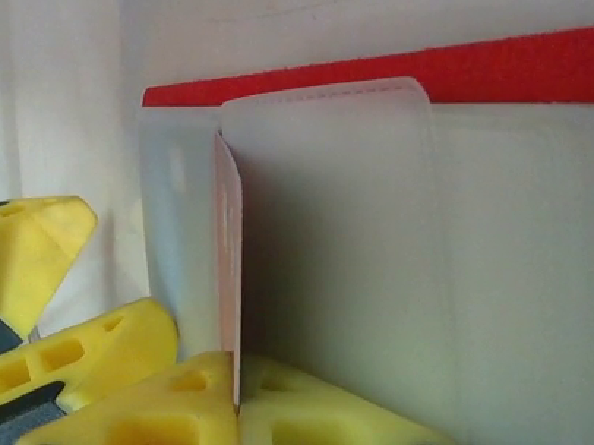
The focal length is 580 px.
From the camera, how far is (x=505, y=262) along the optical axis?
6.4 centimetres

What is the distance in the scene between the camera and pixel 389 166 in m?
0.077

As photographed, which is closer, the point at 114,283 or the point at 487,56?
the point at 487,56

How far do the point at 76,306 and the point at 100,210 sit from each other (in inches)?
3.80

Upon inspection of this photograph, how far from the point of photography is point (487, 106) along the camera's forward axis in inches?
2.54

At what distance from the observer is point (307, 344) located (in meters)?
0.098

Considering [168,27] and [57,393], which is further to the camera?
[168,27]

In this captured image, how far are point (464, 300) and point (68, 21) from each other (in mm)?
273

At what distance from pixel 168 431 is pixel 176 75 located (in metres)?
0.105

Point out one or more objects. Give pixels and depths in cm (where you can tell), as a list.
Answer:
- card holder (348, 220): 8.5 cm
- thin credit card (228, 249)

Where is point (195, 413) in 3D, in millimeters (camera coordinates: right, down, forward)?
(-13, 24, 73)

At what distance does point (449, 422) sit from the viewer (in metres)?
0.074

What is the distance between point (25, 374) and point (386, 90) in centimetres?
10.8

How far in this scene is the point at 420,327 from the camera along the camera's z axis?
76 millimetres

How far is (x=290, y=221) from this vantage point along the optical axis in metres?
0.098

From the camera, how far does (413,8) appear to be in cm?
7.6

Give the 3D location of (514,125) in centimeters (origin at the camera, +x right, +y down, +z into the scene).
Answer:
(2.2, -1.0, 6.1)

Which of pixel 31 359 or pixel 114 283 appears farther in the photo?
pixel 114 283
